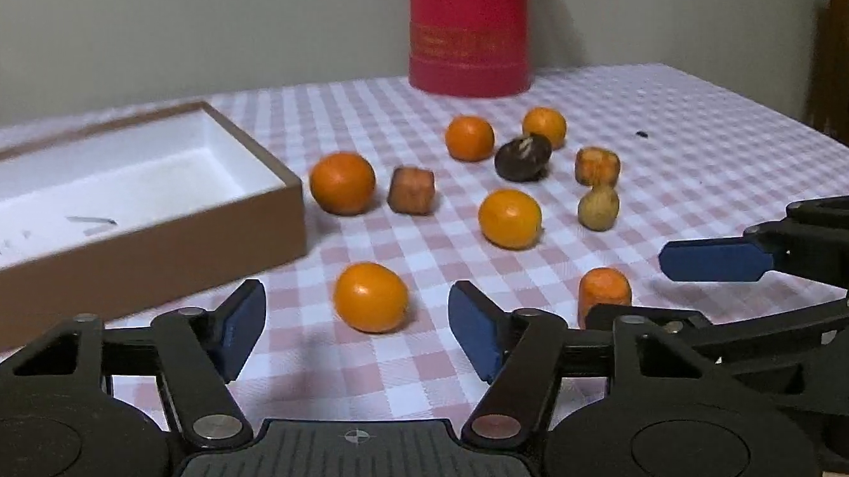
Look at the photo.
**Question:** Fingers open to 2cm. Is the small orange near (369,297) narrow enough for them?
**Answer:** no

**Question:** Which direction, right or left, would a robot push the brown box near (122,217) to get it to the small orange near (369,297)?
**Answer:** right

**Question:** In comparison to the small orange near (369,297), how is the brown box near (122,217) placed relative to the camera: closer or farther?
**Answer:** farther

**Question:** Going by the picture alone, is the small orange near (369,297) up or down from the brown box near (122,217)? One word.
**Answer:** down

